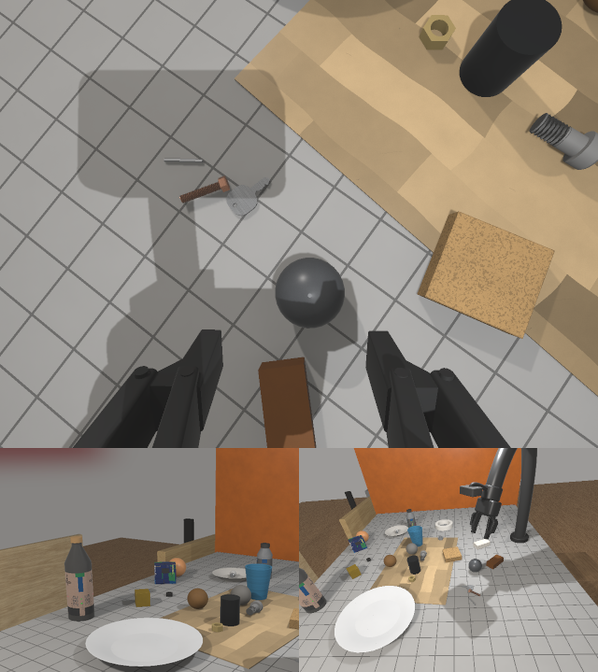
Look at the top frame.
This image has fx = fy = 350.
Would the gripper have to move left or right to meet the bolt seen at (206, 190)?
Left.
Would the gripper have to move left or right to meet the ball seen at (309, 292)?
Right.
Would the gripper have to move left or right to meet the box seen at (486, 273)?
Right.
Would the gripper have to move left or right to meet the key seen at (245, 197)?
Left.
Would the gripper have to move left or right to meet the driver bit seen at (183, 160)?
Left.
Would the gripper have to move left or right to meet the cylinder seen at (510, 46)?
Right.
